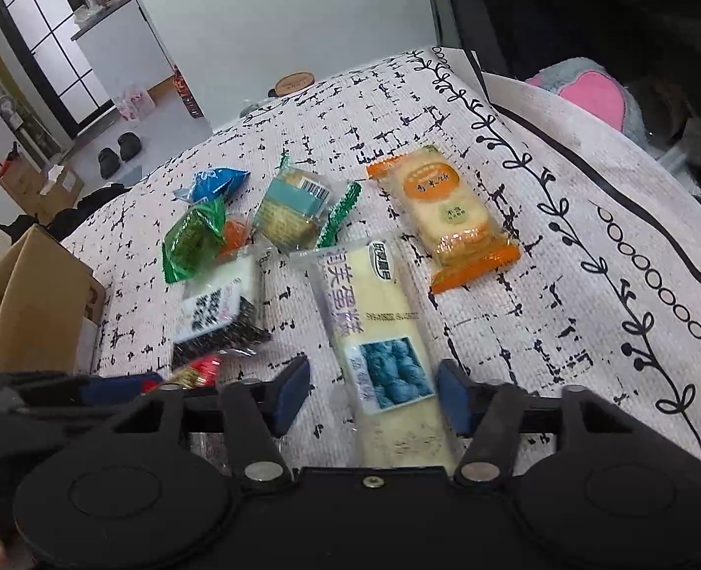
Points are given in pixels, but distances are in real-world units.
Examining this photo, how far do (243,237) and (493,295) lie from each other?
17.4 cm

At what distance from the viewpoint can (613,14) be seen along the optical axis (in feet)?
0.49

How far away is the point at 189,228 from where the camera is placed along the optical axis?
214 mm

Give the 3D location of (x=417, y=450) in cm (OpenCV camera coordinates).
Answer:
(2.5, 6.3, 12.9)

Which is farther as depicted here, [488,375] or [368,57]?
[368,57]

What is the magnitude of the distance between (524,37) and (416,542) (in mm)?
309

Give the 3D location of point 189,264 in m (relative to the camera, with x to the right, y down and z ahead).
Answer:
(-0.102, -0.012, 0.216)

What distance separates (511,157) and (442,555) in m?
0.21

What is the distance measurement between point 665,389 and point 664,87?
249 mm

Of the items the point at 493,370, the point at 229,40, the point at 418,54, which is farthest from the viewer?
the point at 229,40

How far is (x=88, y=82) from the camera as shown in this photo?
2093 millimetres

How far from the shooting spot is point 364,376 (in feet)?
0.46

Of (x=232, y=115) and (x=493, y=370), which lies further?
(x=232, y=115)

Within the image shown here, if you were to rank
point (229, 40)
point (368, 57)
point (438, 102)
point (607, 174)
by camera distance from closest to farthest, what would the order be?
point (607, 174), point (438, 102), point (229, 40), point (368, 57)

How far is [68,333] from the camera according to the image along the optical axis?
0.762ft

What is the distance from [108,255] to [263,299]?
23.4cm

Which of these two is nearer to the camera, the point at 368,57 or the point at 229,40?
the point at 229,40

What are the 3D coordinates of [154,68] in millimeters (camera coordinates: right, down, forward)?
(-1336, -1423, 1899)

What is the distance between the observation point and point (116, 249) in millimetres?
330

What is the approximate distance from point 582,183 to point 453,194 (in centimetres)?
8.4

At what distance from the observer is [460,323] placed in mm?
169

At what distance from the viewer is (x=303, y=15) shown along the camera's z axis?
3.357 feet

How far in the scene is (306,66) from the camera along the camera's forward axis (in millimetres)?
1185
